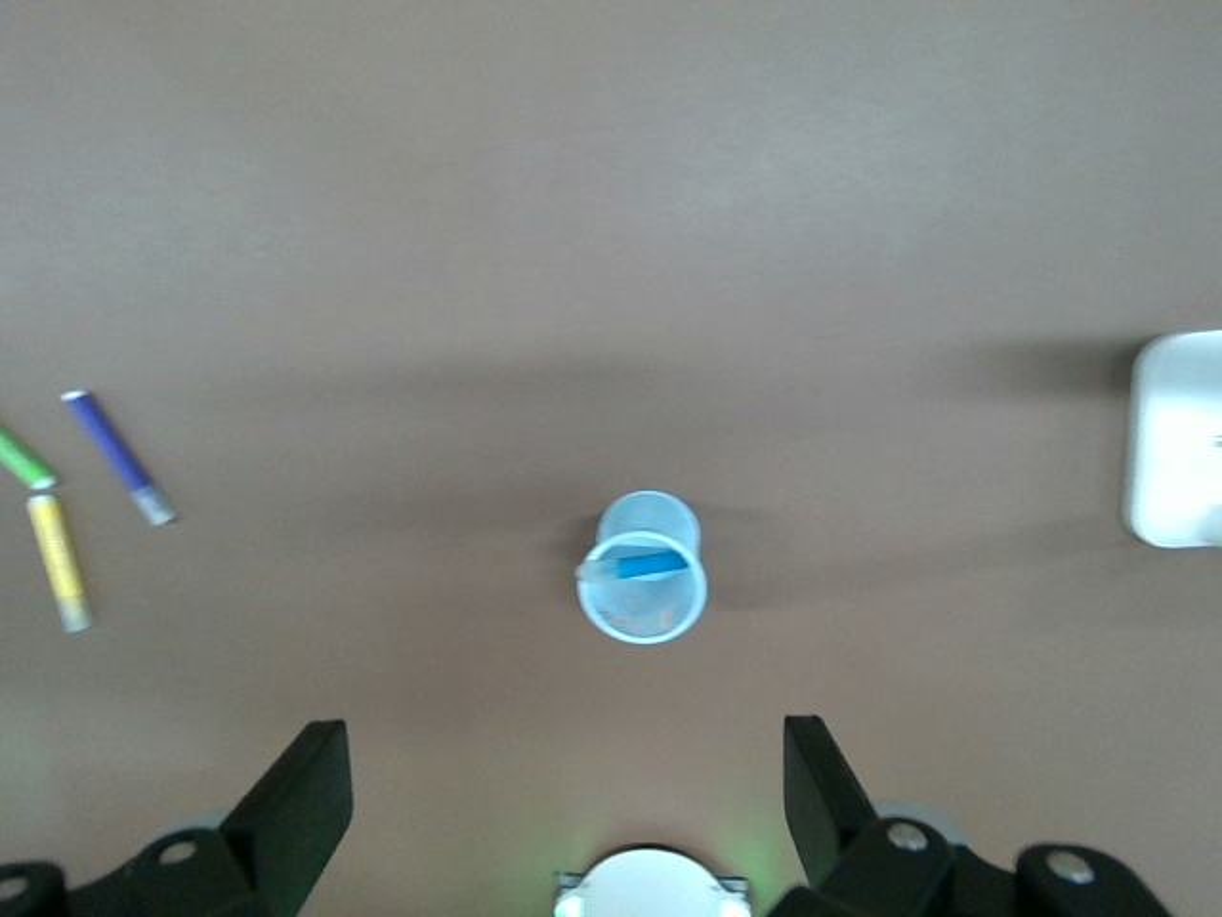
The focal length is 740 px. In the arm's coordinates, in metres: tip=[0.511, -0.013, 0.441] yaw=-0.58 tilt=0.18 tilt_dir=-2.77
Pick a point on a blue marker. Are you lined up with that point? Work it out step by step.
Blue marker: at (650, 566)
Where the gripper would land: (653, 392)
Offset right in the image ≈ 0.001 m
Offset up in the image ≈ -0.124 m
Image right, in the arm's axes = (cos(yaw), sin(yaw)) = (cos(-0.58), sin(-0.58)) = (0.836, -0.548)
Image up, in the arm's axes = (-sin(yaw), cos(yaw)) = (0.548, 0.836)
Move = offset right · image right + offset up · image up = 0.001 · (0.836, -0.548) + (-0.124) · (0.548, 0.836) = (-0.067, -0.104) m
New position = tip + move = (0.511, -0.013) + (-0.067, -0.104) = (0.444, -0.117) m
Length of the move = √((-0.067)² + (-0.104)²) = 0.124 m
Lined up (within 0.02 m)? 0.124 ≥ 0.02, so no
